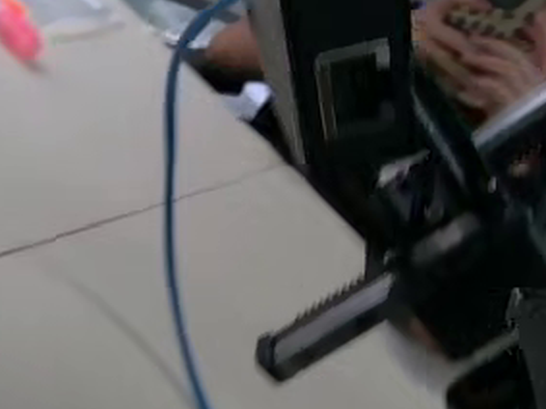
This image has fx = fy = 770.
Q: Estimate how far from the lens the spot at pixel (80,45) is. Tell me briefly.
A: 0.632 m.
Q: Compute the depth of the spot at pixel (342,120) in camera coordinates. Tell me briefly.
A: Estimated at 0.130 m.
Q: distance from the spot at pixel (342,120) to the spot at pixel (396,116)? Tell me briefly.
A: Best guess: 0.010 m.
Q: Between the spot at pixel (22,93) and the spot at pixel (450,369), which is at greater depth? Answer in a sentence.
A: The spot at pixel (22,93), it's more distant.
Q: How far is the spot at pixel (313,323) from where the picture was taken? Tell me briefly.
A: Estimated at 0.178 m.
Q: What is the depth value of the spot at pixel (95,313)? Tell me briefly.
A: 0.355 m from the camera.
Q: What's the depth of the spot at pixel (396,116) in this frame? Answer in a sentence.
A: It's 0.133 m away.
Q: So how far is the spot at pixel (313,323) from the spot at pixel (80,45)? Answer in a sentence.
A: The distance is about 0.511 m.
